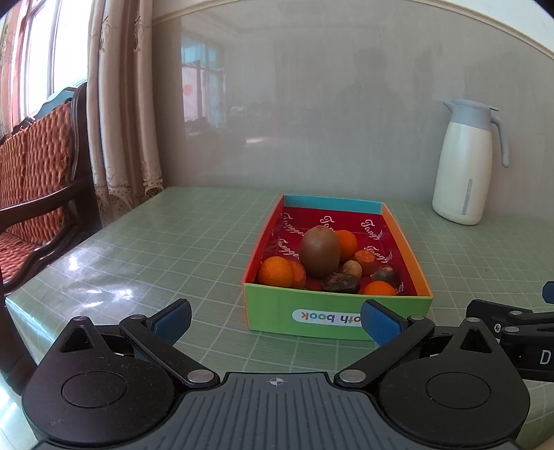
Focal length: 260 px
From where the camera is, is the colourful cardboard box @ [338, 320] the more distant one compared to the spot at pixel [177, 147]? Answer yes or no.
no

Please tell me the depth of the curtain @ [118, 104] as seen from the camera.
about 519 mm

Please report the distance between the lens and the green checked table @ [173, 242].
about 387 mm

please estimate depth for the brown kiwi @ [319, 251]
about 283 mm

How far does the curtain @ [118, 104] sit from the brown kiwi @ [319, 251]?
about 636 mm

